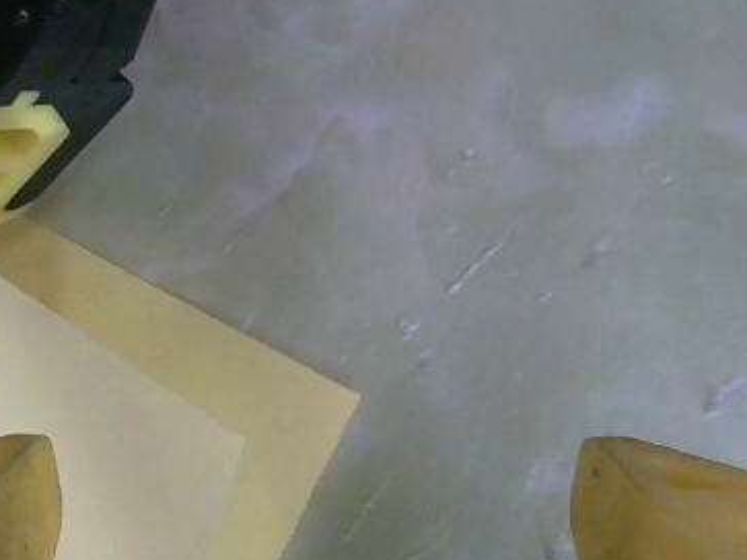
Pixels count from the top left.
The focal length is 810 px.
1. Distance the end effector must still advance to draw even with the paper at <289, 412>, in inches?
1.6 inches ahead.
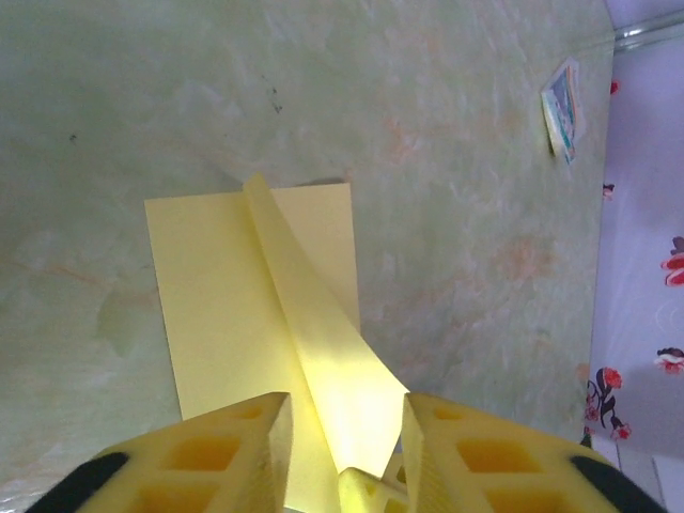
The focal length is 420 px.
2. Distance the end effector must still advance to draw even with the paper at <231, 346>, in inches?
2.2 inches ahead.
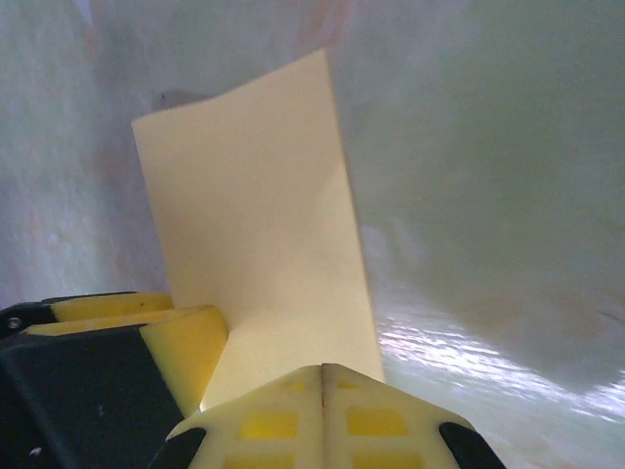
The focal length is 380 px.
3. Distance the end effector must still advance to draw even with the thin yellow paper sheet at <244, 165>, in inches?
2.6 inches ahead.
